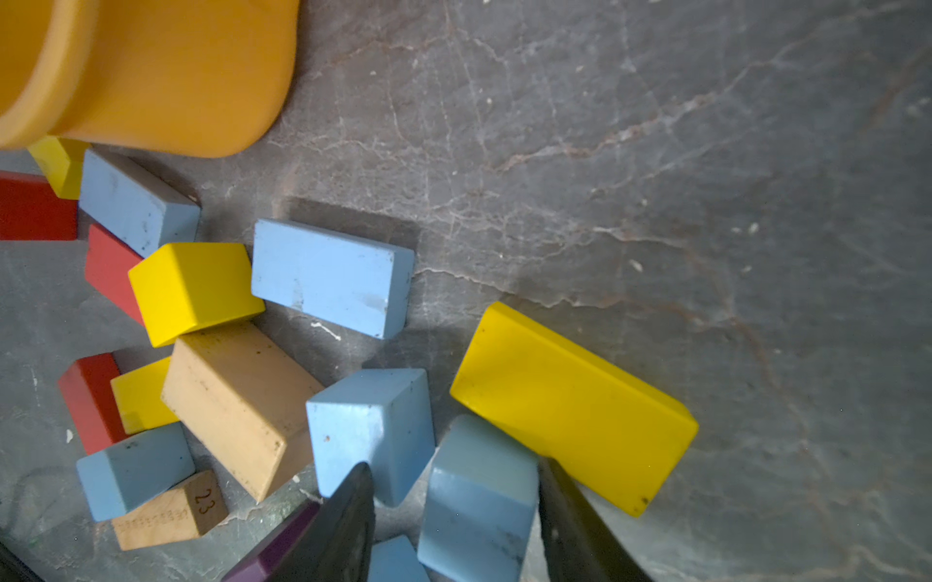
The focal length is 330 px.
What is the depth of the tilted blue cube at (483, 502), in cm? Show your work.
Physical size ~ 2.9 cm
Opposite edges: (427, 488), (534, 516)
Size in the image = sqrt((534 - 427)**2 + (516 - 488)**2) = 111 px
Distance from the camera = focal length * physical size / size in the image = 330 * 2.9 / 111 = 8.6 cm
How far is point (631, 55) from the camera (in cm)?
8.9
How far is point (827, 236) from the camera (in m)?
0.080
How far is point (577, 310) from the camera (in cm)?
10.1
